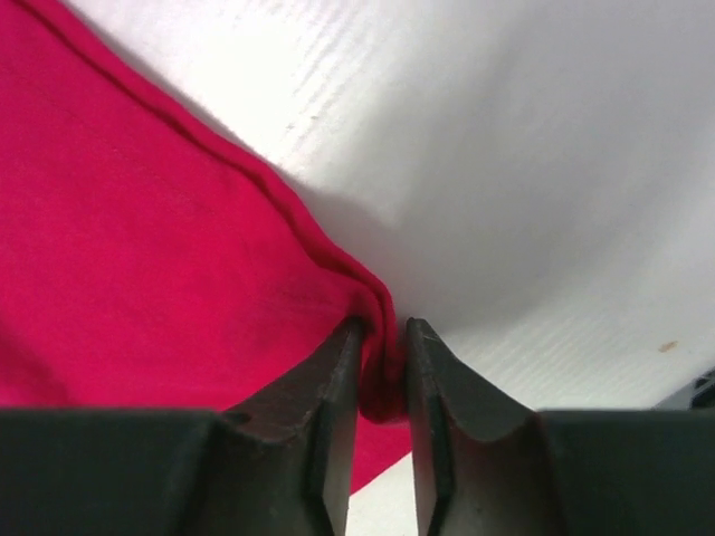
**Question:** I'm trying to figure out if the red cloth at (91, 223) or the spot at (210, 391) is closer to the camera. Which?
**Answer:** The red cloth at (91, 223).

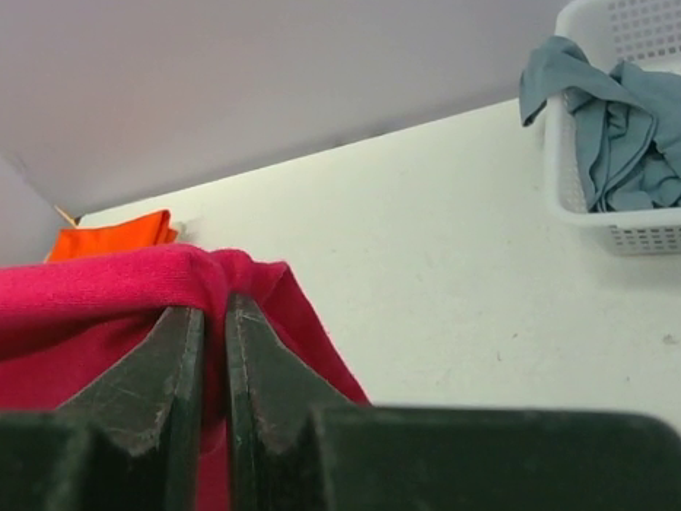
**Question:** I'm trying to figure out if the spot at (129, 408) or the spot at (123, 132) is closer to the camera. Which?
**Answer:** The spot at (129, 408).

